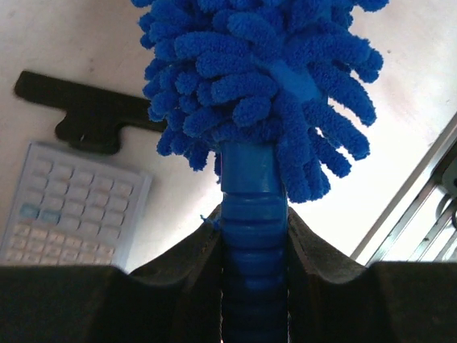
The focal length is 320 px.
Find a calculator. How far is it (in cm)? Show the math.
Position in the image: (77, 207)
Endpoints: (13, 200), (133, 235)
Size in pixels = √((133 − 13)² + (235 − 200)²) = 125 px
Actual size ≈ 7.8 cm
Distance = focal length × actual size / size in pixels = 320 × 7.8 / 125 = 20.0 cm
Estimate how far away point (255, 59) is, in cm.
10.2
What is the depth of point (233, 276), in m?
0.112
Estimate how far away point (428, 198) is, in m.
0.266
